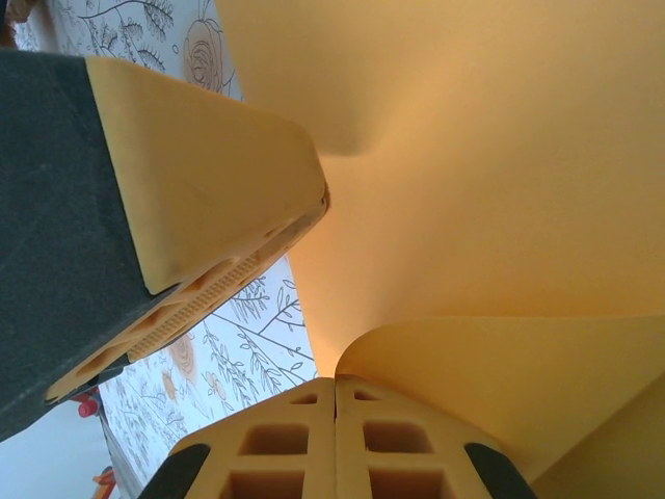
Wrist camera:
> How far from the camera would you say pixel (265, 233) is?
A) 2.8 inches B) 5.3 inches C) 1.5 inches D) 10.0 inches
A) 2.8 inches
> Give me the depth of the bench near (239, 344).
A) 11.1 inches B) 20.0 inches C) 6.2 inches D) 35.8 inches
C) 6.2 inches
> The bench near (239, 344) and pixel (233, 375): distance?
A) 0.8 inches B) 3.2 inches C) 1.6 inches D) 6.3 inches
A) 0.8 inches
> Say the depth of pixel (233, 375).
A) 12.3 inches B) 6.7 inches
B) 6.7 inches
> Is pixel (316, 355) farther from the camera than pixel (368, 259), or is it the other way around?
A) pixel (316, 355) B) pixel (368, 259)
A) pixel (316, 355)
